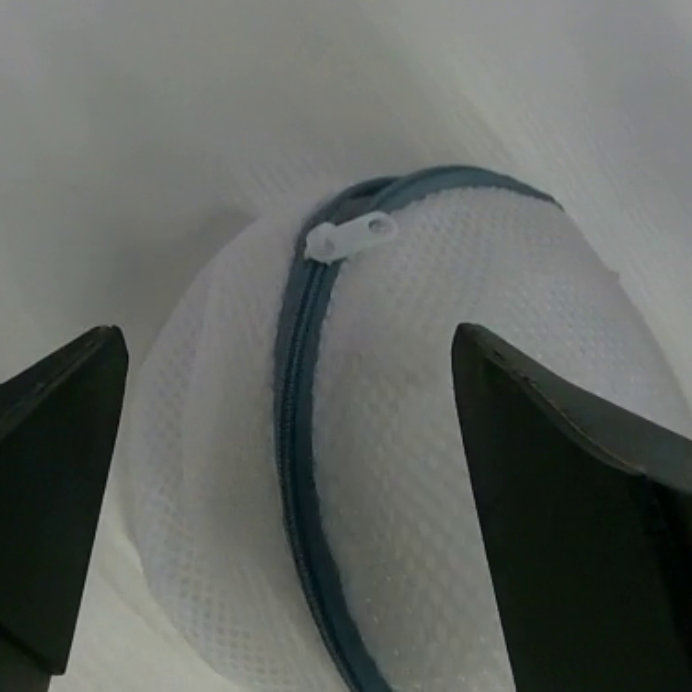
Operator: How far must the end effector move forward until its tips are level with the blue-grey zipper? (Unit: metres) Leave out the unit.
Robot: 0.050
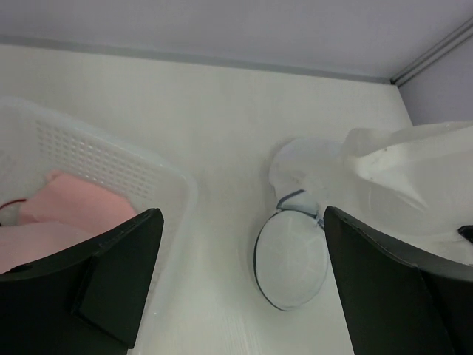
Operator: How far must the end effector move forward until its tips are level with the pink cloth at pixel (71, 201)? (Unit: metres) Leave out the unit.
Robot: 0.144
